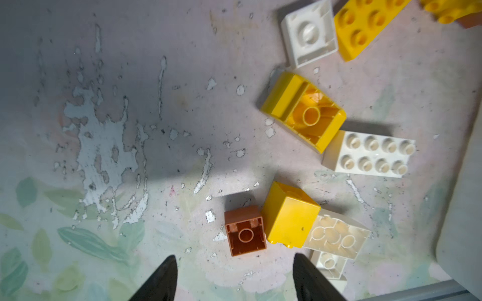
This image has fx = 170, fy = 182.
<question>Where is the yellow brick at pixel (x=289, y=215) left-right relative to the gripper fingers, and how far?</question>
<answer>right: 4.4 centimetres</answer>
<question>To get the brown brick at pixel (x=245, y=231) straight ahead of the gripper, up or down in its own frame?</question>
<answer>down</answer>
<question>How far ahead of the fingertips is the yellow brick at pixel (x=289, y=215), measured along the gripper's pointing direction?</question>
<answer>approximately 4.0 centimetres</answer>
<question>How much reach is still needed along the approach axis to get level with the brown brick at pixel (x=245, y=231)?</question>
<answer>approximately 4.8 centimetres</answer>
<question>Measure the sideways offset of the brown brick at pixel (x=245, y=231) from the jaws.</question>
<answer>right: 1.0 centimetres</answer>
